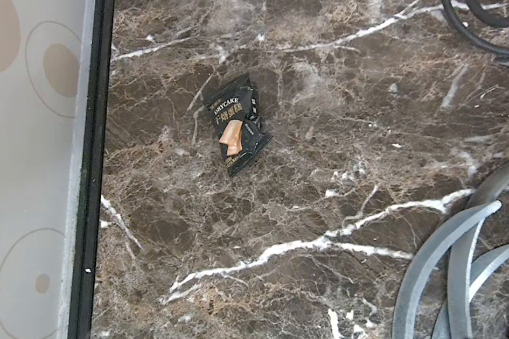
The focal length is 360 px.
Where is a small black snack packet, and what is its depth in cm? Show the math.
Position in the image: (231, 105)
Edge pixels: (226, 85), (252, 163)
Span in pixels = √((252 − 226)² + (163 − 85)²) = 82 px
True span ≈ 7.4 cm
Distance from the camera = focal length × true span ÷ span in pixels = 360 × 7.4 ÷ 82 = 32.5 cm
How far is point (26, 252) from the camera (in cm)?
36.0
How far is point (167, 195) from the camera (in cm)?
34.8
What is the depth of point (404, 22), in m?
0.338
